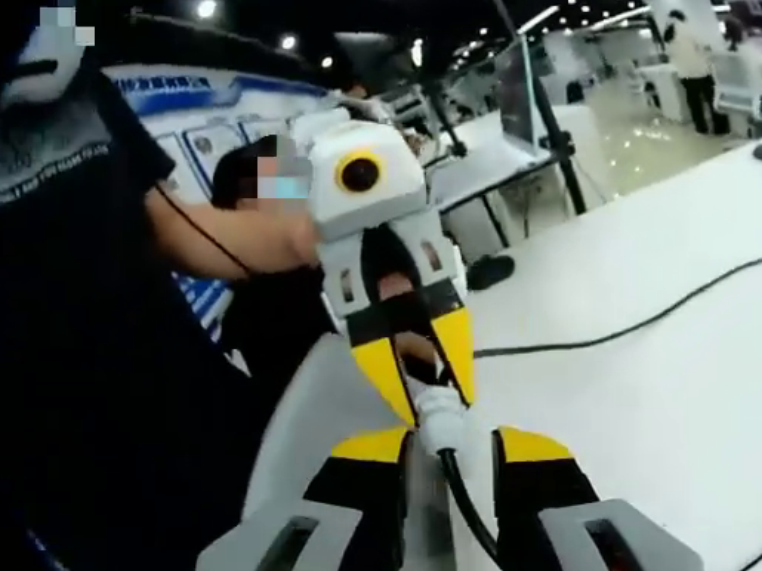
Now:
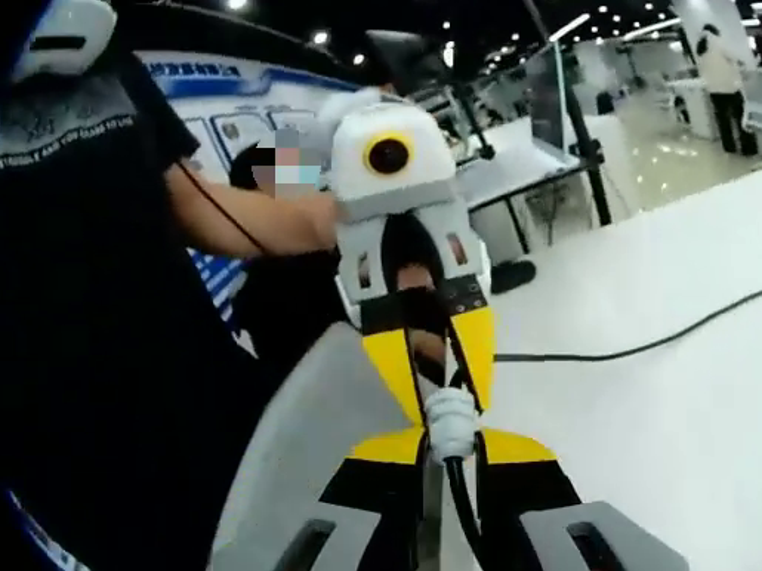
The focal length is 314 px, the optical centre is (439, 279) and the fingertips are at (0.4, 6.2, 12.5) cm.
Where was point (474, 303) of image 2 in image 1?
[451, 306]
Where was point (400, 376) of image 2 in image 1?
[389, 380]
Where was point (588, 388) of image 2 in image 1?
[574, 375]
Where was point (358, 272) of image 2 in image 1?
[342, 288]
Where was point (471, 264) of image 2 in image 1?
[445, 269]
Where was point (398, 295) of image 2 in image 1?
[381, 304]
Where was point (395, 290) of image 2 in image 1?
[378, 300]
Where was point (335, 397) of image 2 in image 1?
[331, 405]
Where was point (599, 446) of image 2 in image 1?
[591, 429]
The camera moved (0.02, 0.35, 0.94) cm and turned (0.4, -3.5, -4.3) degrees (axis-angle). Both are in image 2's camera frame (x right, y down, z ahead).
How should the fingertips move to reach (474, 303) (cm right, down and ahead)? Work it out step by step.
Same point in image 1: (451, 306)
Lens distortion: small
With the camera's turn undone = (451, 306) rotated by (-0.4, 3.5, 4.3) degrees = (468, 310)
Parallax in y = 310 - 303 = 7 px, too small to triangulate
Depth ≈ 16.8 cm
Right of the camera = (x - centre x) × depth / focal length = (474 - 439) × 16.8 / 314 = 1.9 cm
Down from the camera = (y - centre y) × depth / focal length = (303 - 279) × 16.8 / 314 = 1.3 cm
From the fingertips = (right, down, depth) - fingertips = (1.9, 1.3, 16.8) - (0.4, 6.2, 12.5) = (1.5, -4.9, 4.3) cm
If I closed now, would that point be between the fingertips? no
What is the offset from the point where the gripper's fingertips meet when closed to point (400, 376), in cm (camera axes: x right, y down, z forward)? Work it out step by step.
Same point in image 1: (389, 380)
Lens distortion: small
With the camera's turn undone = (389, 380) rotated by (-0.4, 3.5, 4.3) degrees = (401, 378)
Parallax in y = 378 - 376 = 2 px, too small to triangulate
Depth ≈ 15.1 cm
Right of the camera ≈ -2.0 cm
Down from the camera ≈ 4.8 cm
From the fingertips = (right, down, depth) - fingertips = (-2.0, 4.8, 15.1) - (0.4, 6.2, 12.5) = (-2.4, -1.4, 2.6) cm
If I closed now, would that point be between the fingertips? no
